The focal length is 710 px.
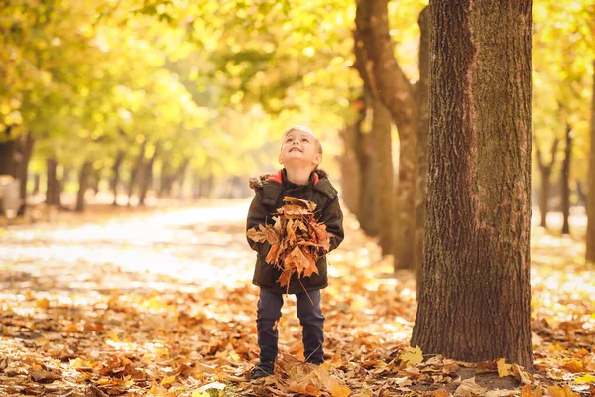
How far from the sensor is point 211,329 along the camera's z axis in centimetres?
720

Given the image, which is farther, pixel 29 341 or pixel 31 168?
pixel 31 168

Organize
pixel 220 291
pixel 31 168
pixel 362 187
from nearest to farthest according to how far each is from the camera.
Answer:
pixel 220 291 < pixel 362 187 < pixel 31 168

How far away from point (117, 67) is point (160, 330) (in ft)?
66.5

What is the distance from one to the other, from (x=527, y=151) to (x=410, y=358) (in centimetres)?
157

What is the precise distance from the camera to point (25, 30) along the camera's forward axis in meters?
14.0

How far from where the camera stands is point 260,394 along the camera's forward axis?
4.42 meters

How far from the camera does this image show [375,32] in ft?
34.7

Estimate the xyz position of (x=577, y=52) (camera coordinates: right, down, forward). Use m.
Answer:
(5.38, -2.81, 13.62)

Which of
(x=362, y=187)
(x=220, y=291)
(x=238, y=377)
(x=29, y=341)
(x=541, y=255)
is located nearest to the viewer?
(x=238, y=377)

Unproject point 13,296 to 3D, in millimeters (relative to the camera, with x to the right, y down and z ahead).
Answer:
(-3475, 1195, 8664)

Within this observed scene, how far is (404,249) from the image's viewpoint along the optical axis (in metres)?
12.3

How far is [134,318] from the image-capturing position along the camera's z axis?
301 inches

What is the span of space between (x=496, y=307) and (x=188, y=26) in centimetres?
983

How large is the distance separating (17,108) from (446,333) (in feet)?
68.8

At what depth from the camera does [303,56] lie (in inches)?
684

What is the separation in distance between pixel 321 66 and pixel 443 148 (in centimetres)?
1330

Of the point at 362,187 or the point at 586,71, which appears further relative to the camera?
the point at 362,187

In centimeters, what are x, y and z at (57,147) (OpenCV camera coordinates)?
(-1083, -230, 3189)

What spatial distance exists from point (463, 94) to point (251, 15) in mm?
7204

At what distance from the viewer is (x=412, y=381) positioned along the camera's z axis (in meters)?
4.46

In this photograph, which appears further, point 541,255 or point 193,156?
point 193,156

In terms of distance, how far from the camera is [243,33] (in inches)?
612
